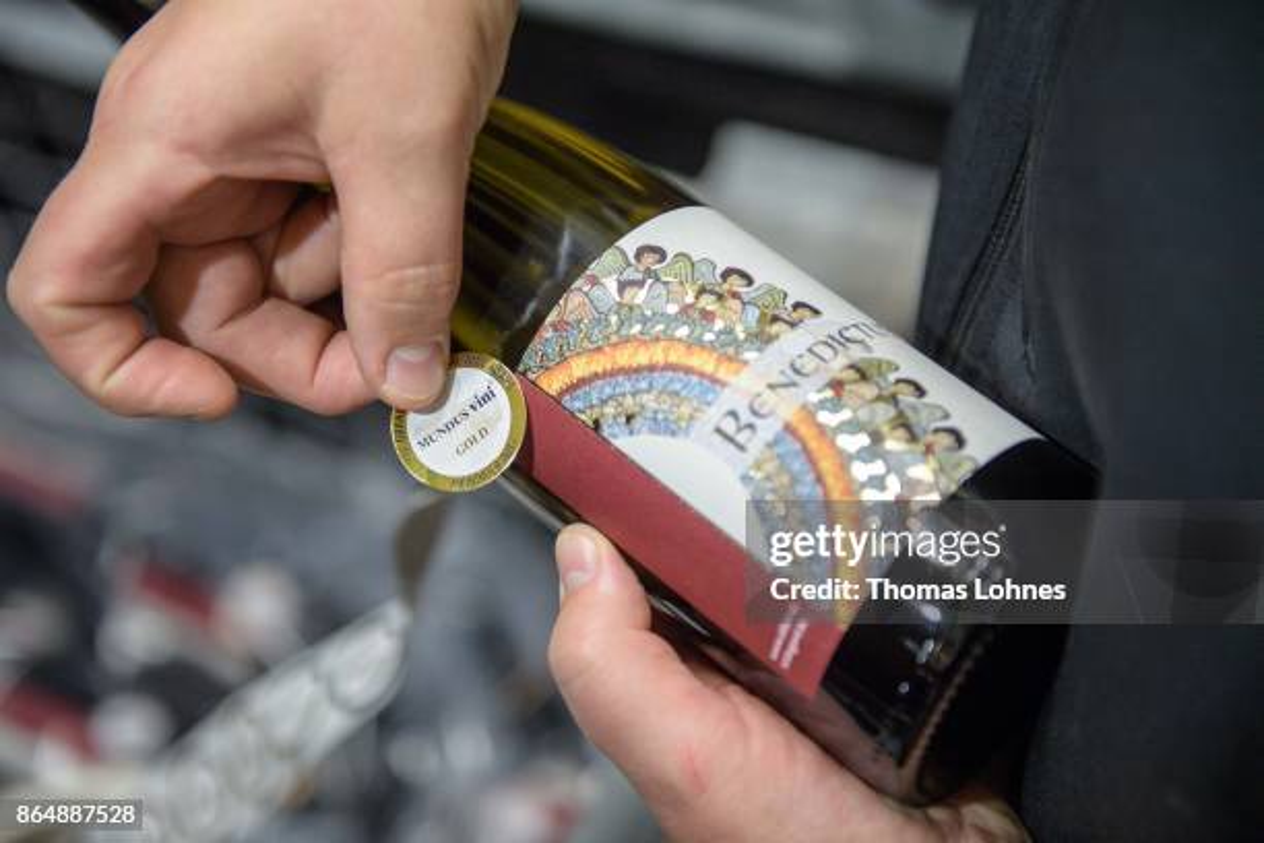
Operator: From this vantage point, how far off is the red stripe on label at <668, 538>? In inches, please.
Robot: 12.9in
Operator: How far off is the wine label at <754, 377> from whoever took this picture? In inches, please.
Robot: 12.7in
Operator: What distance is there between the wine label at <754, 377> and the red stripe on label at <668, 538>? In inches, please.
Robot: 1.6in
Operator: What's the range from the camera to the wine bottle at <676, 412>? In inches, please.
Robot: 12.7in
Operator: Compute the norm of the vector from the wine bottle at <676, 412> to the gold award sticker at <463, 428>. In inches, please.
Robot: 2.1in
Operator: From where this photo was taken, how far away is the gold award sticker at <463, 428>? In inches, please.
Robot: 13.6in
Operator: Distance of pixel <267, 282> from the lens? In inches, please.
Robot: 15.1in
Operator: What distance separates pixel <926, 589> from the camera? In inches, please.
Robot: 12.3in
